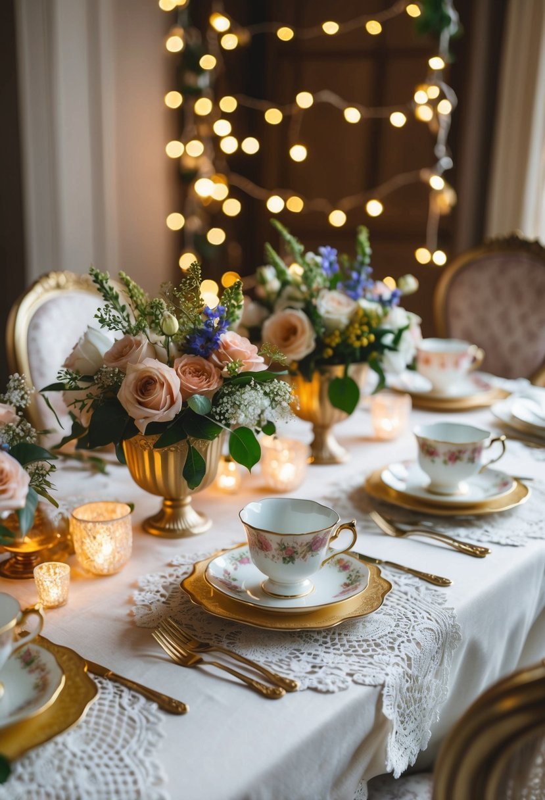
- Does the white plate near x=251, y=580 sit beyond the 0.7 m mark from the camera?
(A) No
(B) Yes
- (B) Yes
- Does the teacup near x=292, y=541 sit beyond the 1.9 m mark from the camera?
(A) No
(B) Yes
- (A) No
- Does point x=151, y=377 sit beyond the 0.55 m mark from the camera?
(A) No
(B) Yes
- (B) Yes
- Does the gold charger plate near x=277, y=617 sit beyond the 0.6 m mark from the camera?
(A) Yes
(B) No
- (A) Yes
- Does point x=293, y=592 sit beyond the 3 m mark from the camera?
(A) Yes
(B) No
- (B) No
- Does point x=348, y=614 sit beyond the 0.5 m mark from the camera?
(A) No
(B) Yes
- (B) Yes
